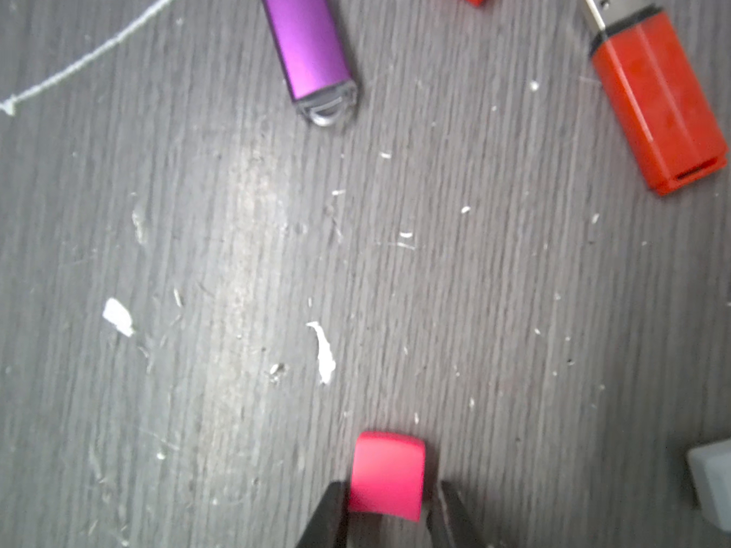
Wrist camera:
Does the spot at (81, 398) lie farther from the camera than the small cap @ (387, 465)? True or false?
True
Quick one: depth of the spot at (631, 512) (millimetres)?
The depth is 84 millimetres.
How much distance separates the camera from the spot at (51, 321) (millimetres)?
Looks like 114 millimetres.
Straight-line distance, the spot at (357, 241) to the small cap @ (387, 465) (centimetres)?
They're about 5.4 centimetres apart.
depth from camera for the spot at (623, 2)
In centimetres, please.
It's 8.7 centimetres away.
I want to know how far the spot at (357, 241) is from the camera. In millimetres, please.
100 millimetres.
